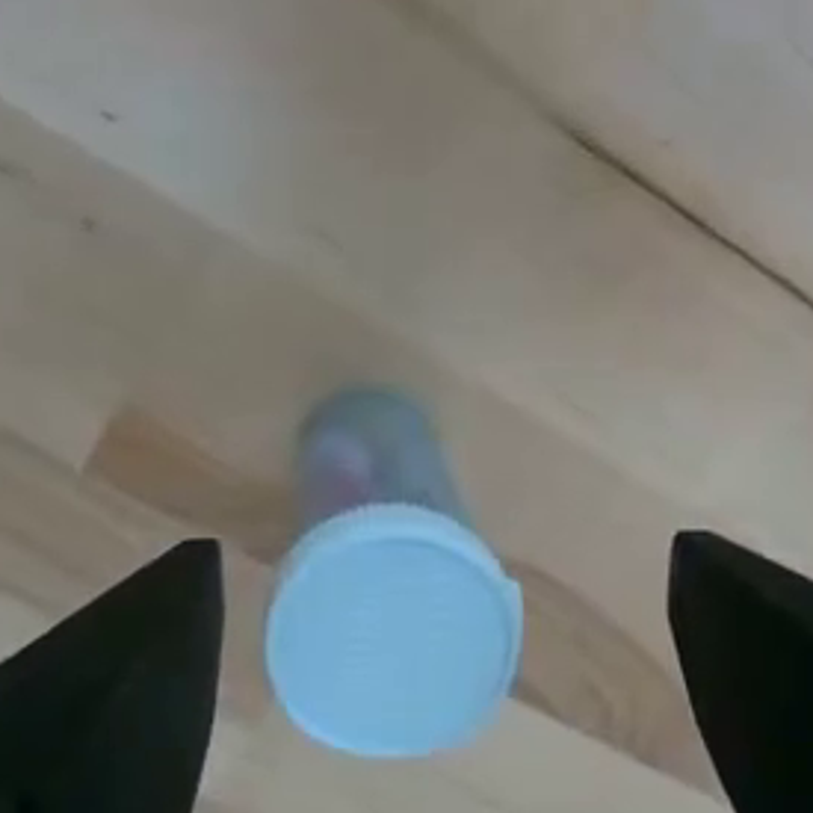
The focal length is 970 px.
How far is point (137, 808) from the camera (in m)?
0.079
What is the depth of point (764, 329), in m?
0.151
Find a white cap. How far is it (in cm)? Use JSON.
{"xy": [391, 640], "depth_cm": 10.0}
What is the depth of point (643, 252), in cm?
14.8
